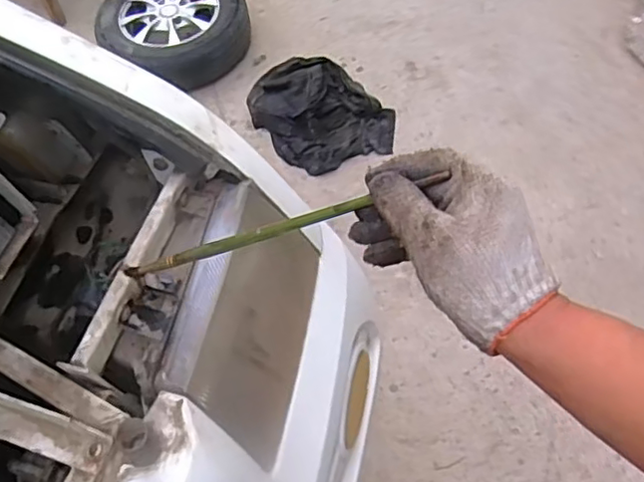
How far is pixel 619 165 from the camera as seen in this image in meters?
1.75

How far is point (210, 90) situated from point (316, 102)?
0.33 m

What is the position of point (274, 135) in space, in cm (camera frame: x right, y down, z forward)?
(-13.8, -30.7, 180.9)

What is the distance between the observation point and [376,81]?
78.24 inches

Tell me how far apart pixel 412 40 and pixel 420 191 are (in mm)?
1823

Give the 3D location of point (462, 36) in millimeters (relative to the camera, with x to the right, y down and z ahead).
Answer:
(465, -681, 2074)

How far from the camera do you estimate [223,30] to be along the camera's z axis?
6.350ft

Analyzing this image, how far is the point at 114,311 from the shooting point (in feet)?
1.88

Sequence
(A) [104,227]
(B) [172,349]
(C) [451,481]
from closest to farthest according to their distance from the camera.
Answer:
(B) [172,349] → (A) [104,227] → (C) [451,481]

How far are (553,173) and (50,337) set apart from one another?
58.39 inches

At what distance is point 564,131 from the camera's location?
1.85 meters

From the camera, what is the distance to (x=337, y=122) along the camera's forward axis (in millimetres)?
1815

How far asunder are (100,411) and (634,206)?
152.4 centimetres

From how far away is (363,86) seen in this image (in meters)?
1.97

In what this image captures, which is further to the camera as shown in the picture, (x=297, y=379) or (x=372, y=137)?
(x=372, y=137)

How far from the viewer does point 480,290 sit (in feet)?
1.16

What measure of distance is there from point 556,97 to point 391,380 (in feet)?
3.54

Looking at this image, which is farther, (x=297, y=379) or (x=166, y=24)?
(x=166, y=24)

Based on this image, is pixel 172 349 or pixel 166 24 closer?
pixel 172 349

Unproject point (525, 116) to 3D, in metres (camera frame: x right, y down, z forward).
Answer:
(0.615, -0.378, 1.894)

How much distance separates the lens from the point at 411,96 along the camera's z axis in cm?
194.1

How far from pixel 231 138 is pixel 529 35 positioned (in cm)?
169.1

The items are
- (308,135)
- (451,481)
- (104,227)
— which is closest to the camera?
(104,227)
